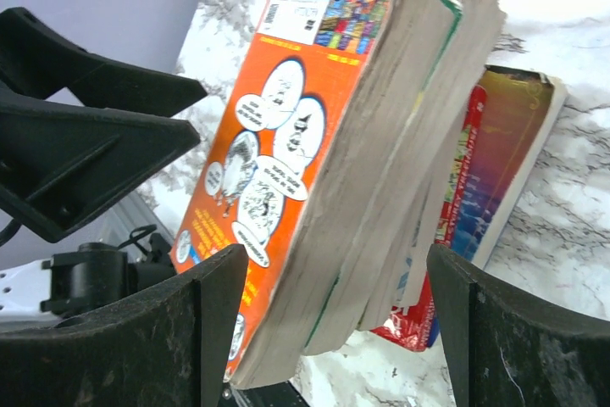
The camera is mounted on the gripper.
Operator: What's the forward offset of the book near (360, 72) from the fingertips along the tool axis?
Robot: 1.9in
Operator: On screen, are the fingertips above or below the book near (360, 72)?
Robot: below
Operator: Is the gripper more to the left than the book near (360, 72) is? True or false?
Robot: true
